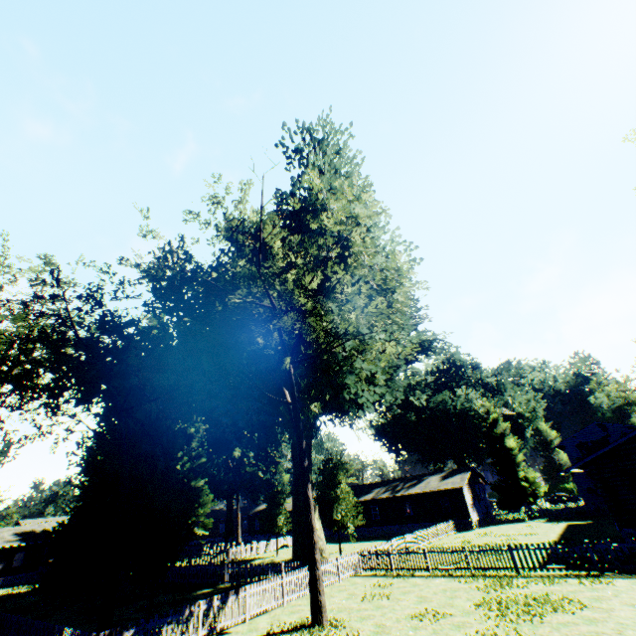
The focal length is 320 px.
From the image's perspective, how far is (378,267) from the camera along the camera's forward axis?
26.3 metres

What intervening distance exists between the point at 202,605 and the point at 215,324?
12620 millimetres

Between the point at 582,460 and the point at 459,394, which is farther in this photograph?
the point at 459,394

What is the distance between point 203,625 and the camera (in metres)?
13.4

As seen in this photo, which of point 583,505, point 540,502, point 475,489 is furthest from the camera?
point 540,502

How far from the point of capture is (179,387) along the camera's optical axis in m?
20.5

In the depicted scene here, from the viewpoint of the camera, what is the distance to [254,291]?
53.8 feet

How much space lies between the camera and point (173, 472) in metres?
30.1

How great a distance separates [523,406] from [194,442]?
56078 mm

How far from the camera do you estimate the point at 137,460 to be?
22.2m

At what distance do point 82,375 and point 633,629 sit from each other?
79.8 feet

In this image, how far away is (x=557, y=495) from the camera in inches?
2212

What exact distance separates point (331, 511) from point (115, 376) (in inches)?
735

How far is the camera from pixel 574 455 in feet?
150

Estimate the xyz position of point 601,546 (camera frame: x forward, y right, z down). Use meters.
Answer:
(15.34, 13.68, 11.00)

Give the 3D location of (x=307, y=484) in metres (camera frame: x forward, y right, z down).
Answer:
(15.53, -0.51, 8.13)

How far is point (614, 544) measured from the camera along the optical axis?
15.1 metres

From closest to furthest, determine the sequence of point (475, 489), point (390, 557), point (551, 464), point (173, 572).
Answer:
1. point (390, 557)
2. point (173, 572)
3. point (475, 489)
4. point (551, 464)

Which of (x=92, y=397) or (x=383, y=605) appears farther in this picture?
(x=92, y=397)

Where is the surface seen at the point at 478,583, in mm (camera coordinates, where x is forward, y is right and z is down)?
(15930, 8040, 13316)

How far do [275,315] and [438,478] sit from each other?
1561 inches

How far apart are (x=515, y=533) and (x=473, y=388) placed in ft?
105

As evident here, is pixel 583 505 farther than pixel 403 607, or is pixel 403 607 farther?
pixel 583 505
